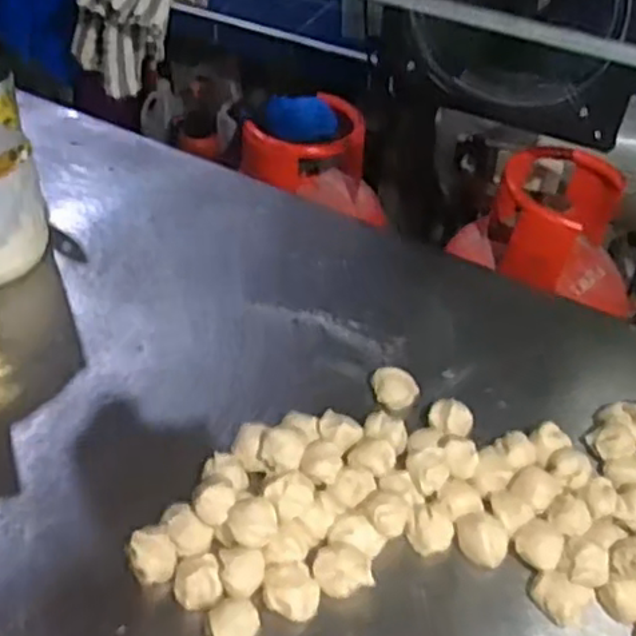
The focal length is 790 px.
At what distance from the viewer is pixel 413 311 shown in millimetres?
954

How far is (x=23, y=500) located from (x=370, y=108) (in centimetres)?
138.9

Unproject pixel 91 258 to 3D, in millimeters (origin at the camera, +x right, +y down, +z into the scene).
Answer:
(-280, -74, 985)

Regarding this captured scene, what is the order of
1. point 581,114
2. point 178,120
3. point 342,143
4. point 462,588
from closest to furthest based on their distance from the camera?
point 462,588 → point 581,114 → point 342,143 → point 178,120

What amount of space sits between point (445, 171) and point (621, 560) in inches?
38.26

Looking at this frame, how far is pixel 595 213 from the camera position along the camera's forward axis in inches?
49.10

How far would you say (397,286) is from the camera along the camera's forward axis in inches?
39.01

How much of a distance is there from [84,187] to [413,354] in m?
0.51

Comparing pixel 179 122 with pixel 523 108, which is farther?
pixel 179 122

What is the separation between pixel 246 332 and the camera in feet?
2.97

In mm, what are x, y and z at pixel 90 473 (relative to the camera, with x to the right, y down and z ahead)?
(-217, 147, 771)

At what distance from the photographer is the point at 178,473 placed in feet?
2.57

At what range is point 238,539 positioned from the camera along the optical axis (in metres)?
0.70

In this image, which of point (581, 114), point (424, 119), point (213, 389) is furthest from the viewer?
point (424, 119)

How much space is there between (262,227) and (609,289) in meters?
0.54

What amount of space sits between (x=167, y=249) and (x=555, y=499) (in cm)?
55.8

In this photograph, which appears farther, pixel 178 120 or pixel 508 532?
pixel 178 120

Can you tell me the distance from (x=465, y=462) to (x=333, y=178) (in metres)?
0.69

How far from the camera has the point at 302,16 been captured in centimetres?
172.9

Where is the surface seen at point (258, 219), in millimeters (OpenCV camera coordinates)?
(-81, -134, 1077)

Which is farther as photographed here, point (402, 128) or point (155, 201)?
point (402, 128)

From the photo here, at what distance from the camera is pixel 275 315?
0.93 m

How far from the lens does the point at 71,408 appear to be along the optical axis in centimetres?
83.7
